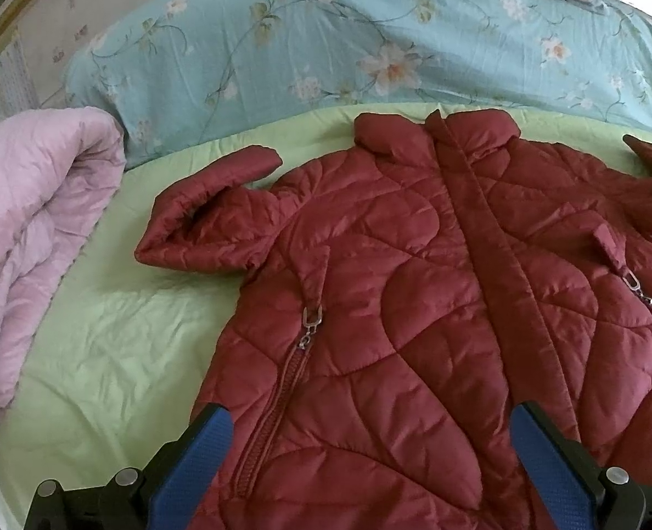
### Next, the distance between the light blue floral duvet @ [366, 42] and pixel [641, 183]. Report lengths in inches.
18.4 inches

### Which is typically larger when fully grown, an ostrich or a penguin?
An ostrich.

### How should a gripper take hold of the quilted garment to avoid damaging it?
Gently pinch the fabric, avoiding the zips.

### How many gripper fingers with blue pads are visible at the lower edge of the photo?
Two.

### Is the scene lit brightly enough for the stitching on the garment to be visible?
Yes, the stitching is clearly visible.

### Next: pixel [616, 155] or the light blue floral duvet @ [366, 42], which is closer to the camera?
Pixel [616, 155]

